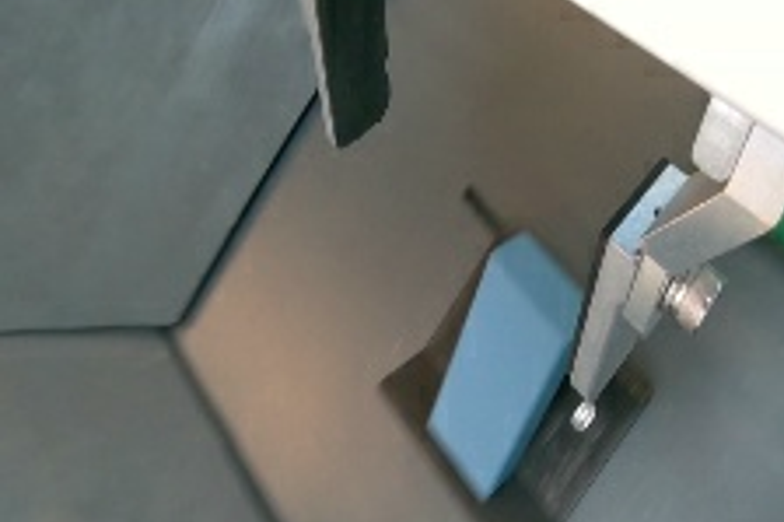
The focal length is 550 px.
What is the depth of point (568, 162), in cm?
34.6
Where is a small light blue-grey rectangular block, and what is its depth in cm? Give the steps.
Location: (516, 345)
Edge pixels: (455, 349), (557, 386)
Size in pixels = √((557 − 455)² + (386 − 349)²) = 109 px
Physical size ≈ 5.7 cm
Distance = focal length × physical size / size in pixels = 550 × 5.7 / 109 = 28.8 cm
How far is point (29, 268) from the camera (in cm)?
40.8
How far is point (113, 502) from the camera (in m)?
0.373
